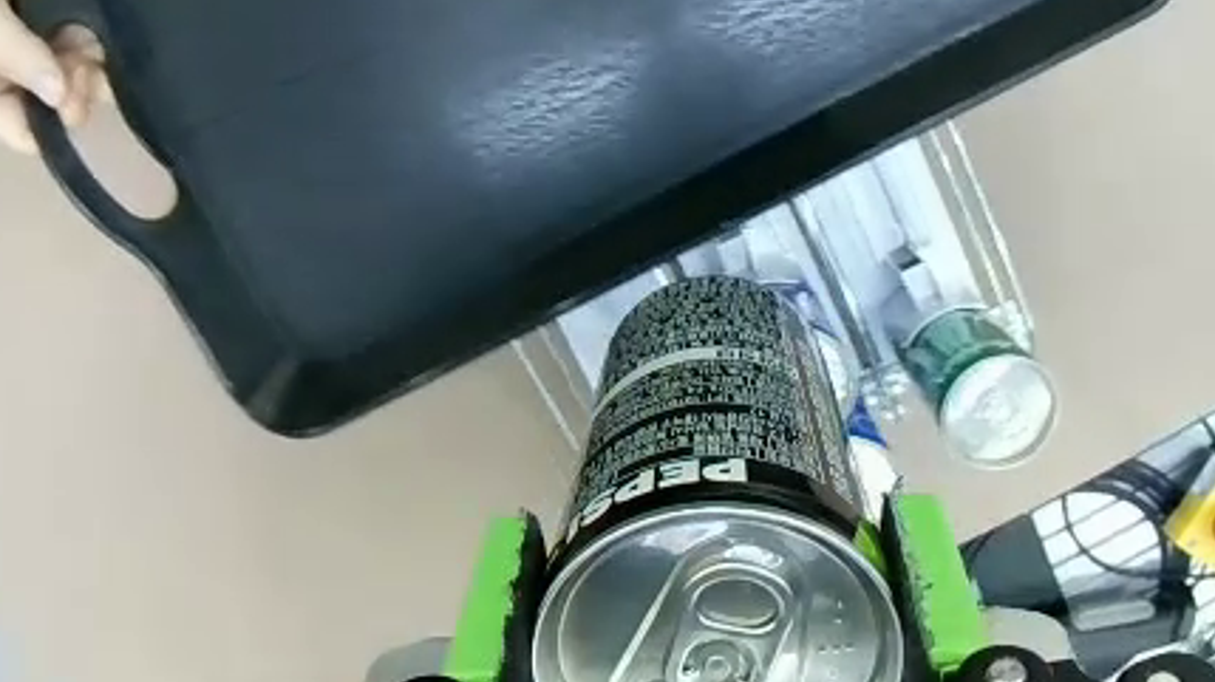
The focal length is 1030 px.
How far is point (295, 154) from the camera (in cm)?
38.7
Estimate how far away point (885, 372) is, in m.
0.55
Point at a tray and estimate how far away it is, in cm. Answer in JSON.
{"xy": [446, 83], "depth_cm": 37.8}
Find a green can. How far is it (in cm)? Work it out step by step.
Pixel: (992, 397)
Endpoints: (941, 424), (1019, 346)
Apparent size = √((1019 - 941)² + (424 - 346)²) = 110 px
Real size ≈ 4.7 cm
Depth = focal length · real size / apparent size = 1030 · 4.7 / 110 = 44.0 cm
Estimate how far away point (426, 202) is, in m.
0.39
